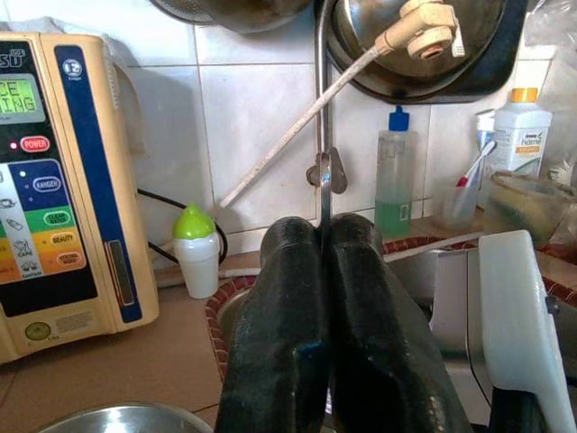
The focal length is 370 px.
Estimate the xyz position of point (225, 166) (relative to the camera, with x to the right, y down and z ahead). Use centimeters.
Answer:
(-9.2, -7.2, 51.7)

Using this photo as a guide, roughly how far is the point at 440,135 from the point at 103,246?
22.56 inches

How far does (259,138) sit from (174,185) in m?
0.14

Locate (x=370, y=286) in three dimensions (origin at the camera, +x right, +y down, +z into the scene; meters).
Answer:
(0.015, 0.013, 0.067)

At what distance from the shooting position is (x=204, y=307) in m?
0.43

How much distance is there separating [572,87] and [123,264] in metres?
0.80

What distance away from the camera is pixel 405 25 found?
35.7 cm

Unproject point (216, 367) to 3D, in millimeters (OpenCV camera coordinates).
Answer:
(-69, 142, 340)

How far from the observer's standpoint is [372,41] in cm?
47.7

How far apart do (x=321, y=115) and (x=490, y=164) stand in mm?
325

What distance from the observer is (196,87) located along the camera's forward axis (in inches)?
18.59

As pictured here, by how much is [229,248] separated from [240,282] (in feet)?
0.27

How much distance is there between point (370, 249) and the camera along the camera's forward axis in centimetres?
8.1

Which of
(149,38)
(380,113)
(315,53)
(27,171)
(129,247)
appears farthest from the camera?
(380,113)

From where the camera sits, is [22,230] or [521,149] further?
[521,149]

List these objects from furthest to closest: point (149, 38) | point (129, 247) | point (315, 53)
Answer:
point (315, 53) → point (149, 38) → point (129, 247)

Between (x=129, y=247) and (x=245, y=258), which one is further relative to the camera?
(x=245, y=258)

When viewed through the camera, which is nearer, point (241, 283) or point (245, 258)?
point (241, 283)

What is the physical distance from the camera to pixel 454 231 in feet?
2.03

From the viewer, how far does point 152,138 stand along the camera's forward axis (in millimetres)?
469

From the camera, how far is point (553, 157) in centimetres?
68.5

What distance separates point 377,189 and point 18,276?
485 millimetres

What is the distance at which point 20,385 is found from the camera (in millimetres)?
320
